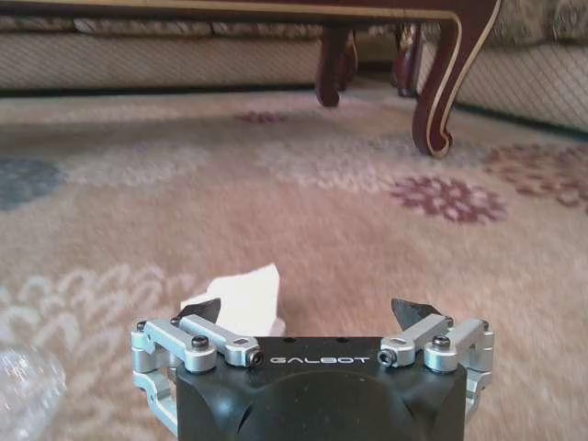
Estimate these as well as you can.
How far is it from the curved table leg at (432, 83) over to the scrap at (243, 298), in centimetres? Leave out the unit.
74.4
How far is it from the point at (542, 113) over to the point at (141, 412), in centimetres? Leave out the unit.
134.1
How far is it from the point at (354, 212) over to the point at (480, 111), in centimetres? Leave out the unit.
111.3
